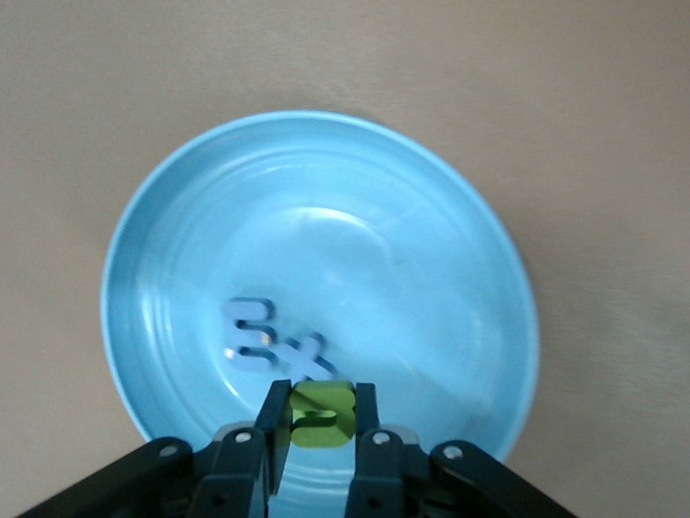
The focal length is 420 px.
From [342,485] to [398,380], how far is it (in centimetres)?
6.2

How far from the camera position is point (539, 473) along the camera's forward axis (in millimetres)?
198

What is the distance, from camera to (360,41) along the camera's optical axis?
17.9cm

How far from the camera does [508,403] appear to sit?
0.175 m

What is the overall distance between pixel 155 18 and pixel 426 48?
128 millimetres

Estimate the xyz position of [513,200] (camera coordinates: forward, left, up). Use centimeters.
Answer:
(17.9, -7.1, 2.7)

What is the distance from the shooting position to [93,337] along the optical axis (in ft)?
0.773

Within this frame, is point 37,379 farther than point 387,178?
Yes

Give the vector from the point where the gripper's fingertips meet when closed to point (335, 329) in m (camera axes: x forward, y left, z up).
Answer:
(0.036, -0.004, 0.031)

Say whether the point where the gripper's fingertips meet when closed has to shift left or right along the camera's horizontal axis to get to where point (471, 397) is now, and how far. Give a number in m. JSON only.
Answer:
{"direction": "right", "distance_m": 0.066}

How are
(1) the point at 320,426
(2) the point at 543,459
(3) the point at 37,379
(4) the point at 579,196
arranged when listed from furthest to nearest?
(3) the point at 37,379, (2) the point at 543,459, (4) the point at 579,196, (1) the point at 320,426

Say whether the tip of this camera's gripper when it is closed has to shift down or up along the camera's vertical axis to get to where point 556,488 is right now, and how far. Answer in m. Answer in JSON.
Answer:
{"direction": "down", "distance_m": 0.045}

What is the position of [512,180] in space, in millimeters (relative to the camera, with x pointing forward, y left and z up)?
(177, -70, 35)

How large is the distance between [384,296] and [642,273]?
10.9 centimetres

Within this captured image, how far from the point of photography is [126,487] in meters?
0.095

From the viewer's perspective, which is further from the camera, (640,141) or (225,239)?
(225,239)

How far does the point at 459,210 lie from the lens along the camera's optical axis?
0.167 meters

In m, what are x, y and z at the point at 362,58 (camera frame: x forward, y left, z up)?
(0.180, -0.006, 0.089)

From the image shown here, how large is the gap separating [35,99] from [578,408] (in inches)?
12.15

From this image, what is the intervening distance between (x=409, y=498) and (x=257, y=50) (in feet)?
0.611

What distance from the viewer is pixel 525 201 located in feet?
0.584

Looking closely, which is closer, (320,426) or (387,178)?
(320,426)

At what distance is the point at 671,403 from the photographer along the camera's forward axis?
181mm

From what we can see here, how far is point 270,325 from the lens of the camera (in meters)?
0.207

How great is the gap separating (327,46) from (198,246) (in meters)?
0.109

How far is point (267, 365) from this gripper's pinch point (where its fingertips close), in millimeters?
53

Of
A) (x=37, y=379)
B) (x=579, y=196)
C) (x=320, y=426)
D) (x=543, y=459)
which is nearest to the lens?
(x=320, y=426)
